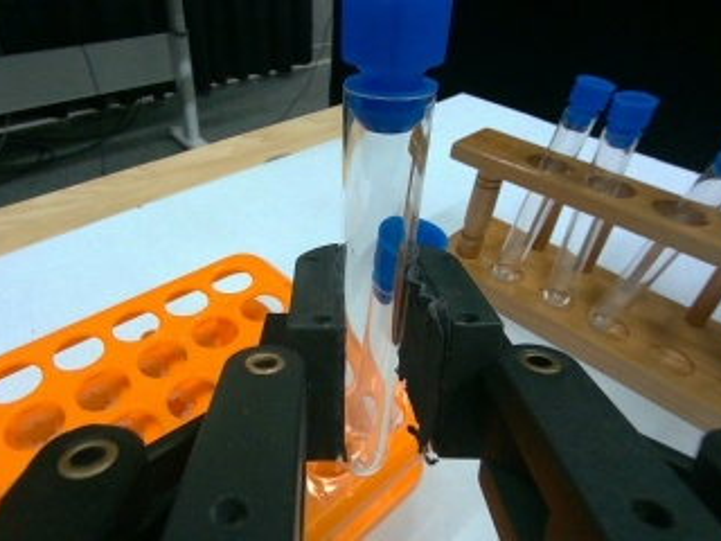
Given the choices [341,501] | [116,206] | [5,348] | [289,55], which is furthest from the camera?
[289,55]

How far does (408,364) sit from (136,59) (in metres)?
1.725

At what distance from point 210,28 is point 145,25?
29.9 cm

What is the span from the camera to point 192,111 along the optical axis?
1.655 m

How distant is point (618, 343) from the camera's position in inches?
9.98

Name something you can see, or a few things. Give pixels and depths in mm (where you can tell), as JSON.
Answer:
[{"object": "clear test tube", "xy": [386, 158]}, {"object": "orange rack", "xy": [129, 361], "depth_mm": 172}]

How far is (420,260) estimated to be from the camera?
0.092 metres

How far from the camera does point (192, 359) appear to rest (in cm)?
17.6

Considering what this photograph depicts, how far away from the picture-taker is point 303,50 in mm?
2487

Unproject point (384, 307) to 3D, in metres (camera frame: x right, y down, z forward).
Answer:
(0.004, 0.006, 0.083)

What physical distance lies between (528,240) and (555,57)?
0.844 m

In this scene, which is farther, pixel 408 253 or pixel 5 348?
pixel 5 348

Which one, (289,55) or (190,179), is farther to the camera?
(289,55)

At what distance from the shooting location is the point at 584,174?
0.240 meters

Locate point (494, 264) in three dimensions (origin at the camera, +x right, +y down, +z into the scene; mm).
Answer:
(77, -3, 291)

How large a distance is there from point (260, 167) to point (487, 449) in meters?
0.355

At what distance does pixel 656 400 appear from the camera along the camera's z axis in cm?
24.3

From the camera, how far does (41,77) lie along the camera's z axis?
1336 mm
